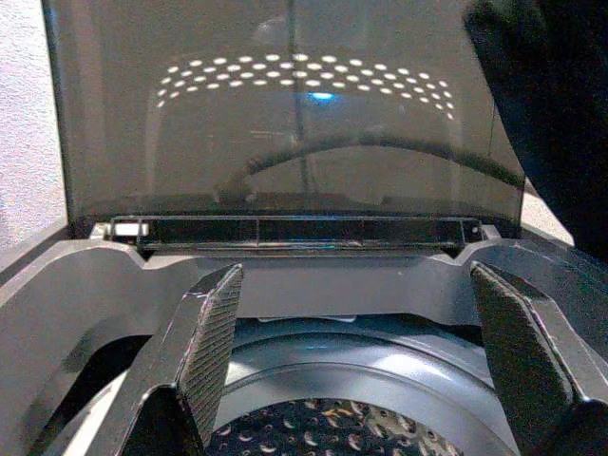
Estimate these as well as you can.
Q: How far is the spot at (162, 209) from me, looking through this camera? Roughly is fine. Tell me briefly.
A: 34 cm or so.
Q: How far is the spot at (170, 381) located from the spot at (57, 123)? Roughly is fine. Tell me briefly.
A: Around 31 cm, point to point.
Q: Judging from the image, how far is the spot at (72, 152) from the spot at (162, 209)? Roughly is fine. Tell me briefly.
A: Roughly 8 cm in a straight line.
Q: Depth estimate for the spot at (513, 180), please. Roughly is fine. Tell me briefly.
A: 38 cm or so.
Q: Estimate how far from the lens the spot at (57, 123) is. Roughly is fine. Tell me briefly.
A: Approximately 30 cm.
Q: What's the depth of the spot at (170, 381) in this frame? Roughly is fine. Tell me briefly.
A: That's 7 cm.
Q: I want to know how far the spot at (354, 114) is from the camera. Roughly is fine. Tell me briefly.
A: Depth: 35 cm.
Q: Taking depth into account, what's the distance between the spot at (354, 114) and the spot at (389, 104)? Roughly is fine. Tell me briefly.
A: I get 3 cm.
